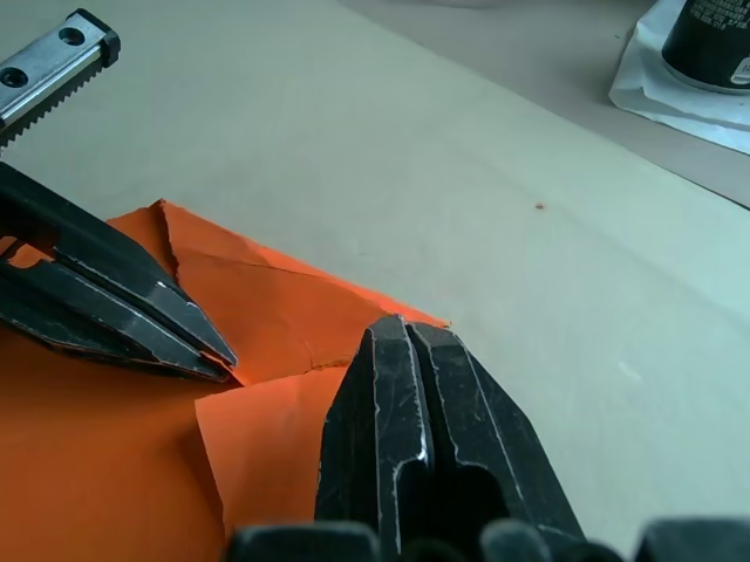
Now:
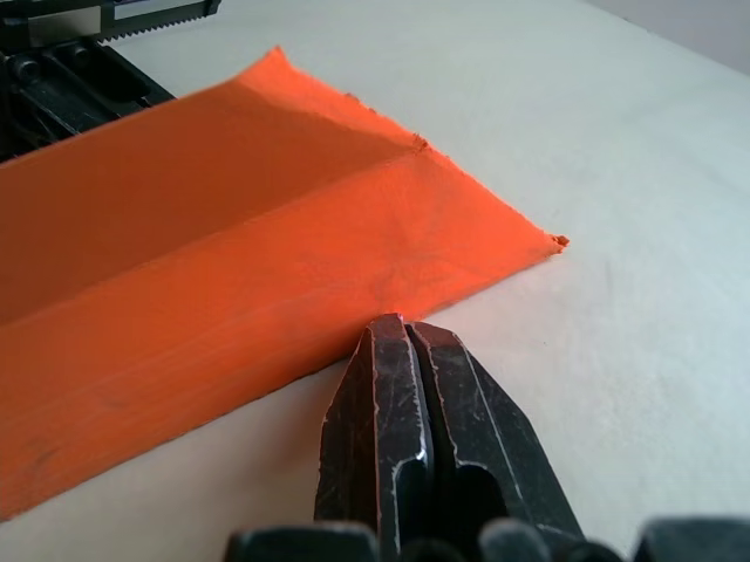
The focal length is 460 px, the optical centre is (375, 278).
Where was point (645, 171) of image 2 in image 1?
[449, 162]
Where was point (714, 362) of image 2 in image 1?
[504, 294]
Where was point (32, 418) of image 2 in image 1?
out of view
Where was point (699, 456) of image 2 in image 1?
[500, 356]
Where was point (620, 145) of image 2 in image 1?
[430, 143]
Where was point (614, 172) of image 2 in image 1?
[428, 166]
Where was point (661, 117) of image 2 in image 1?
[457, 116]
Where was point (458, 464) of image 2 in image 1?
on the gripper
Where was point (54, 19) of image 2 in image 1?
out of view
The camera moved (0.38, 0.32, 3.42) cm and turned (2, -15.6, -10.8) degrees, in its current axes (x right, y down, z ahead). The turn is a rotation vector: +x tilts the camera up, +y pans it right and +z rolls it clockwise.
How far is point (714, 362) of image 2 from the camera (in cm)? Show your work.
In image 1: (504, 294)
Lens distortion: small
With the camera's turn undone = (504, 294) rotated by (-2, 15.6, 10.8) degrees = (646, 353)
Parallax in x = 646 − 714 = -68 px
Pixels from centre = 646 − 375 = 271 px
Depth = (focal length × move right − pixels from centre × move ahead) / parallax = (460 × 0.38 − 271 × 3.42) / (-68) = (174.8 − 926.82) / (-68) = -752.02 / (-68) = 11.1 cm
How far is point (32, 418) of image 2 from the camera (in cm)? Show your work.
In image 1: out of view, so can't triangulate
Depth ≈ 8.9 cm
